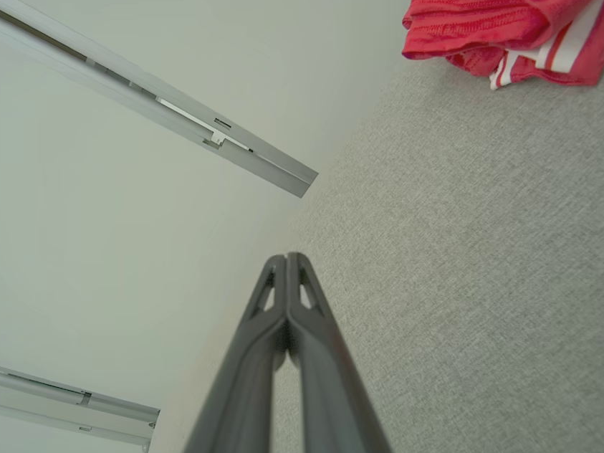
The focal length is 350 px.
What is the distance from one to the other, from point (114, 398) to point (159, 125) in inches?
40.65

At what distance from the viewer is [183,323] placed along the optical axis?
102.7 centimetres

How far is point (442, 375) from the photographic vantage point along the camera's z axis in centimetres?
18.8

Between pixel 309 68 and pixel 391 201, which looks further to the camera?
pixel 309 68

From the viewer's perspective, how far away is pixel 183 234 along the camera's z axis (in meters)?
0.857

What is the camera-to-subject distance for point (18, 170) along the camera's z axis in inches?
28.90

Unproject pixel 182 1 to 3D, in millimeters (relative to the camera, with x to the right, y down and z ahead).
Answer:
(-205, -387, 597)

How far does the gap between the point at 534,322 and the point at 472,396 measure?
45 millimetres

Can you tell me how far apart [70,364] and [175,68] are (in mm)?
1007

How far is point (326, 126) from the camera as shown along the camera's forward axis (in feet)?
2.432

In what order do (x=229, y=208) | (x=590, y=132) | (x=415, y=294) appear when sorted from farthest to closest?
1. (x=229, y=208)
2. (x=415, y=294)
3. (x=590, y=132)

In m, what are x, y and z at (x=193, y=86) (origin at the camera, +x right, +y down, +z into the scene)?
(-0.207, -0.270, 0.672)

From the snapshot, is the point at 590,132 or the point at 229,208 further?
the point at 229,208

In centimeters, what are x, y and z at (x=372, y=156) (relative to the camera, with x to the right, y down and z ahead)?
(6.8, -6.7, 34.8)

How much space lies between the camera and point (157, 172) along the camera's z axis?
30.16 inches

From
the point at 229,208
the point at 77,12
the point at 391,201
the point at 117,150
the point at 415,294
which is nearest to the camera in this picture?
the point at 415,294

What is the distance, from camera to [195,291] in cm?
96.0

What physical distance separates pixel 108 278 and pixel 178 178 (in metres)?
0.373

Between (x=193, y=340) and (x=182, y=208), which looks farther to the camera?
(x=193, y=340)

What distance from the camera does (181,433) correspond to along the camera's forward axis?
47.8 centimetres

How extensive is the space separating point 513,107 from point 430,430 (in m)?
0.193

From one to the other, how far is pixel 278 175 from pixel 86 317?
714mm

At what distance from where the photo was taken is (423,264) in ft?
0.751
